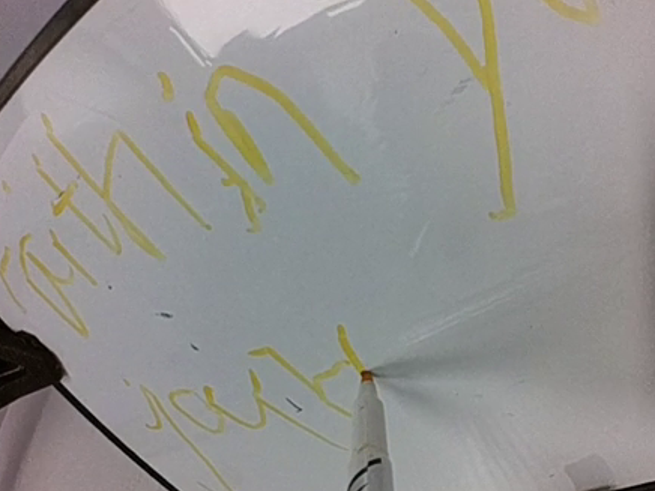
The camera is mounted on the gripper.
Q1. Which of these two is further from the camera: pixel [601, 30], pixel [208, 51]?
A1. pixel [208, 51]

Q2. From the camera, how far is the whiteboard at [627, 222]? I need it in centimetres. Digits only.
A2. 10.0

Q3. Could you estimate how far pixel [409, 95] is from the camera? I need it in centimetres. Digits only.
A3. 9.9

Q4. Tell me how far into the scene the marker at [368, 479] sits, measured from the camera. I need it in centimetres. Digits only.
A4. 9.8

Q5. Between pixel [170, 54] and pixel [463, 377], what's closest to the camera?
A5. pixel [170, 54]

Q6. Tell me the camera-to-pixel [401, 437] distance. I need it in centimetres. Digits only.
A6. 15.5

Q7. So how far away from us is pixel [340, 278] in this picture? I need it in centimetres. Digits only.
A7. 12.7

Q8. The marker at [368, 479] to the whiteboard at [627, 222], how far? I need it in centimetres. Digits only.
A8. 7.9

